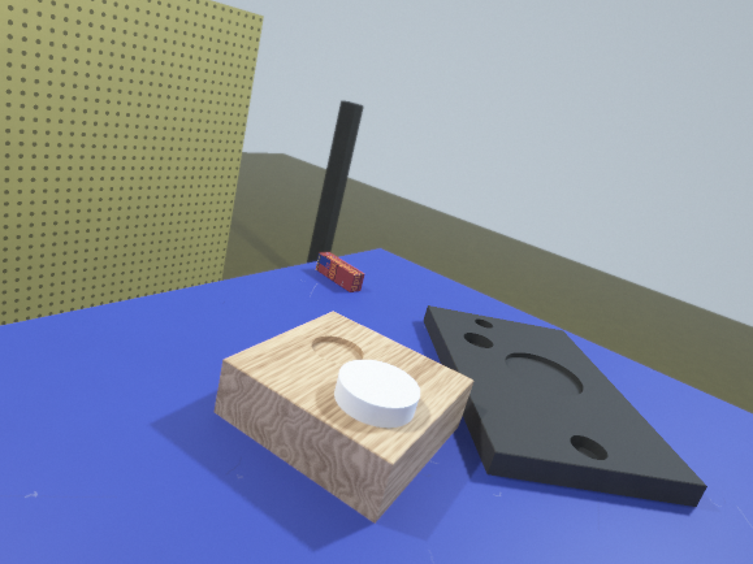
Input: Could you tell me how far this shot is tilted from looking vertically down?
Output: 70 deg
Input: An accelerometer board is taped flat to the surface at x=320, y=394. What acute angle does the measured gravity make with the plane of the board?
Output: 90 deg
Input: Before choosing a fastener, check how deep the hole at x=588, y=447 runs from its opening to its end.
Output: 0.3 inches
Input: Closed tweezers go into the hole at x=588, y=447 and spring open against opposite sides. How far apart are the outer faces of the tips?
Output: 0.8 inches
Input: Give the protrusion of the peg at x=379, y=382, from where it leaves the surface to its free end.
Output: 0.4 inches
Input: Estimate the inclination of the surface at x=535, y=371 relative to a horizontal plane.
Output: 0 deg
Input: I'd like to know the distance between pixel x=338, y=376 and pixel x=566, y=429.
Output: 5.9 inches
